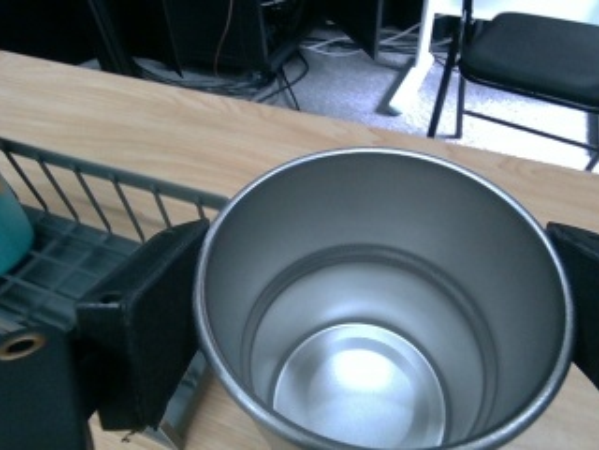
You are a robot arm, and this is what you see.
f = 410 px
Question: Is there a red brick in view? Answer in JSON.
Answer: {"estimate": false}

Question: Depth to the steel cup at x=386, y=302, please. Measure in centimetres. Answer in JSON.
Answer: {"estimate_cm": 12.7}

